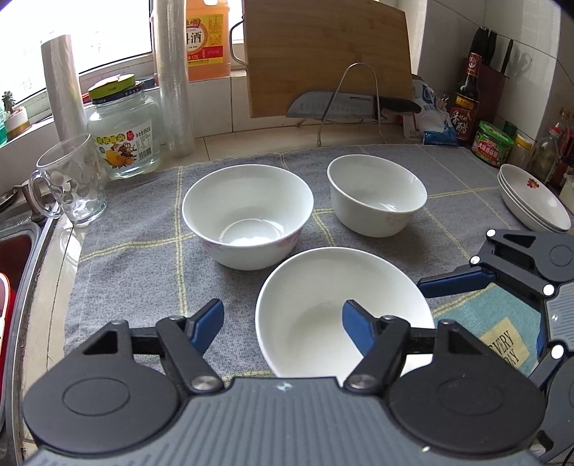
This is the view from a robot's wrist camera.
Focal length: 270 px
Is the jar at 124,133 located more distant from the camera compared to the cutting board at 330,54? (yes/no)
no
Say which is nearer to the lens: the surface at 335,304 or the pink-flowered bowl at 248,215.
the surface at 335,304
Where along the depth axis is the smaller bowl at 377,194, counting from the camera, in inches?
around 12.0 inches
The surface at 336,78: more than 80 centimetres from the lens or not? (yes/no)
no
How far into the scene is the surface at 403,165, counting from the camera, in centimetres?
around 39.9 centimetres
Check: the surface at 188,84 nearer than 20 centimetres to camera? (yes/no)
no
